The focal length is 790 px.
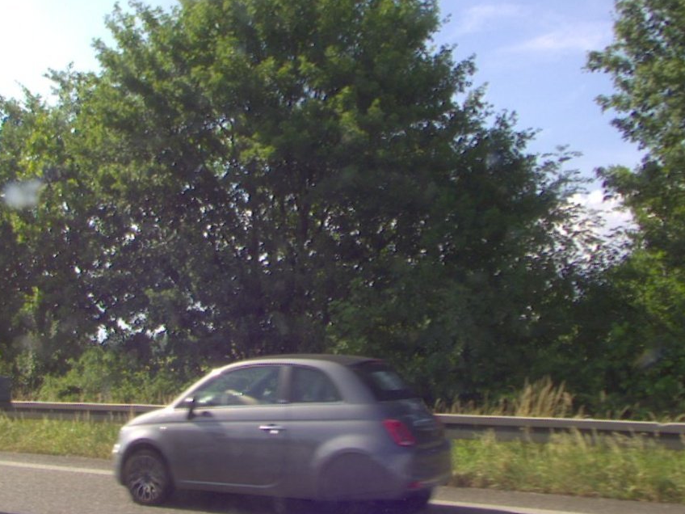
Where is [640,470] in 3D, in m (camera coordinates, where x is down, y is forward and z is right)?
(2.29, 9.22, 3.26)

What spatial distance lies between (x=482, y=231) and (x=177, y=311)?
6315 millimetres

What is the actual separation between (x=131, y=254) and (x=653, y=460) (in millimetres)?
16220

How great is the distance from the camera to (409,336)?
642 inches

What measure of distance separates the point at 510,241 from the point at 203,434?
785 cm

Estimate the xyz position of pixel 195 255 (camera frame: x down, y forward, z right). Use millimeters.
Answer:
(-36, 16714, -3111)

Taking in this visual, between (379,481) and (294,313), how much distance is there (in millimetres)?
9933

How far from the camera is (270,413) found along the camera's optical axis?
7.29m

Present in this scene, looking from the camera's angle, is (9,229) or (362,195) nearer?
(362,195)

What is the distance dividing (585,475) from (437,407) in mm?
3022

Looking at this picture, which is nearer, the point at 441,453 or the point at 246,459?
the point at 441,453

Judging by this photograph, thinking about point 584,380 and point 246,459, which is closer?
point 246,459

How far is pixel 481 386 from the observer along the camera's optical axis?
13513 mm

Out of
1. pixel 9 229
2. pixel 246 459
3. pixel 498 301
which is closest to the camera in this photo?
pixel 246 459

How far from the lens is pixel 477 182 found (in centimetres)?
1478

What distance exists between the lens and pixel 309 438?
7.04m

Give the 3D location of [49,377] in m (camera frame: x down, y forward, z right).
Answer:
(2.58, 17.28, -6.69)

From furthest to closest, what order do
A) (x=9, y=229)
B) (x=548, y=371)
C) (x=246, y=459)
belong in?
(x=9, y=229) → (x=548, y=371) → (x=246, y=459)

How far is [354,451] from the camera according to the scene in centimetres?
688

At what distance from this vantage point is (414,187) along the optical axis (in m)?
16.1

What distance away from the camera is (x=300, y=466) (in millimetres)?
7038

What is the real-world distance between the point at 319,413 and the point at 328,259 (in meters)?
8.63

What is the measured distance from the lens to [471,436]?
735 centimetres
